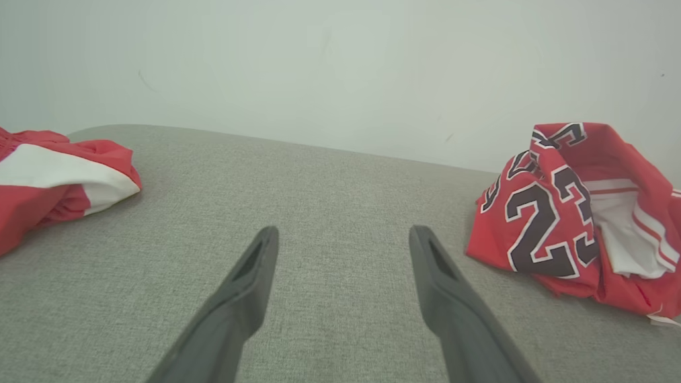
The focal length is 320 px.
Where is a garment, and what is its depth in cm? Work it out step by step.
Position in the image: (585, 221)
Edge pixels: (564, 293), (629, 144)
Size in pixels = sqrt((629 - 564)**2 + (293 - 144)**2) = 163 px
True size ~ 12.2 cm
Depth = focal length * true size / size in pixels = 320 * 12.2 / 163 = 24.0 cm
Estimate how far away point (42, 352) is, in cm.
17.0
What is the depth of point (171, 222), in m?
0.262
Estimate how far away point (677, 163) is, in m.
0.677
